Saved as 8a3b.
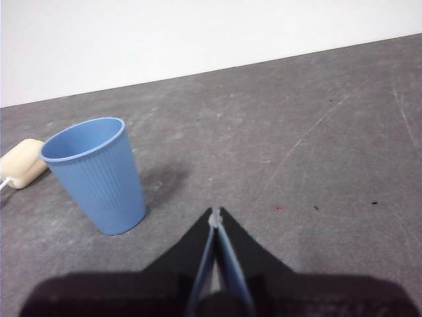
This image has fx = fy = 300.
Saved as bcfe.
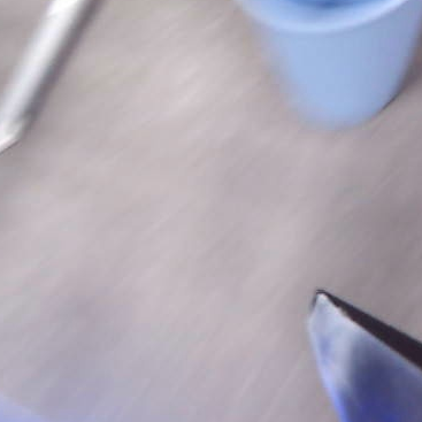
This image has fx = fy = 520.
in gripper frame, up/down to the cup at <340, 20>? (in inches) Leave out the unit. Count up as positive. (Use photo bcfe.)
2.6
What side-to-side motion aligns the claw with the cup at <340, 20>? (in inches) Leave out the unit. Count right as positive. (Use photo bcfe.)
3.0
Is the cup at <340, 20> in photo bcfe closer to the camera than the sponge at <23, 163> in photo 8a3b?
yep
